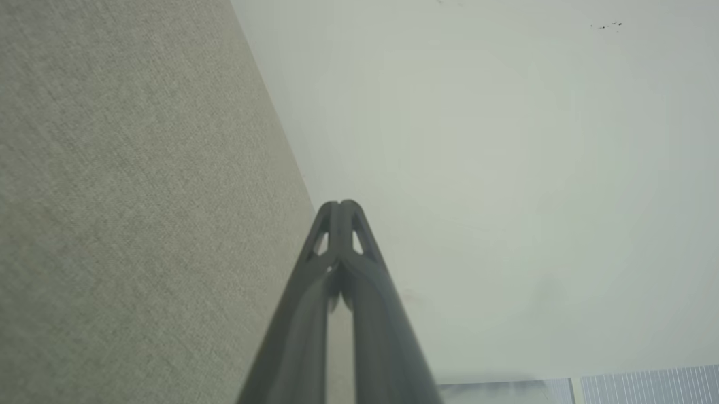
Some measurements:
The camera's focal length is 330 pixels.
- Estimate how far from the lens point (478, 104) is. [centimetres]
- 60.1 centimetres, roughly.
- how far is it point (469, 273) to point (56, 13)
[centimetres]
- roughly 88.4 centimetres
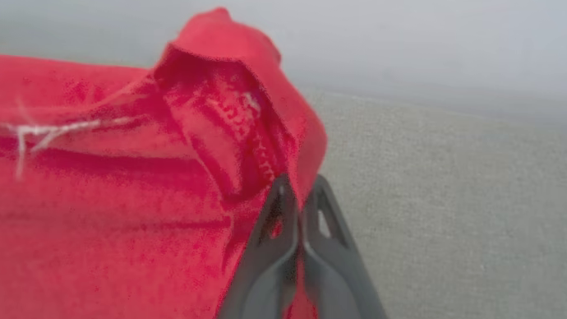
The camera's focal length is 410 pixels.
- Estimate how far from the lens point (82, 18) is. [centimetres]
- 56.1 centimetres, roughly.
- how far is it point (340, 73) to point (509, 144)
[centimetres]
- roughly 24.9 centimetres
